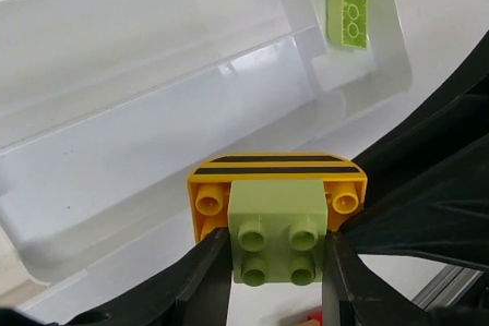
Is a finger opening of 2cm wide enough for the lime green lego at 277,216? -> nope
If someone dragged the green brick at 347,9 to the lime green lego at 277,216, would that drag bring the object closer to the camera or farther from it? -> closer
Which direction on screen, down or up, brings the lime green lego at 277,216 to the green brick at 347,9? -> up
